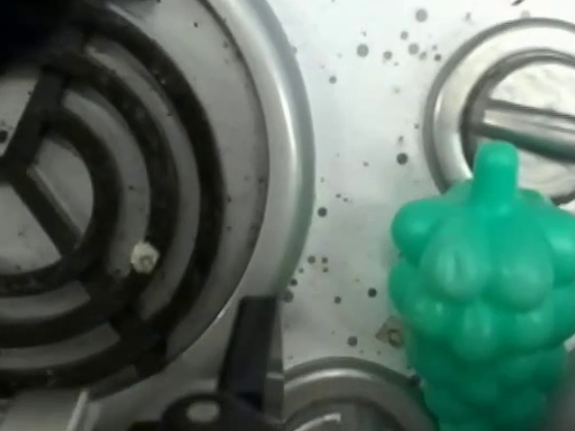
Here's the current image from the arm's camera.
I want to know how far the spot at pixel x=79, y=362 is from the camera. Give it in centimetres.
Approximately 19.7 centimetres.
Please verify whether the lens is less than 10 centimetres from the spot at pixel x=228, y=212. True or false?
False.
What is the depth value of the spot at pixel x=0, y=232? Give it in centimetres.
Estimated at 20.3 centimetres.
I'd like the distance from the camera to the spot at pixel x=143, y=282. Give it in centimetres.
The spot at pixel x=143, y=282 sits about 19.5 centimetres away.
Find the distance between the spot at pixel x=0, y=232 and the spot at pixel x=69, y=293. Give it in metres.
I get 0.022 metres.
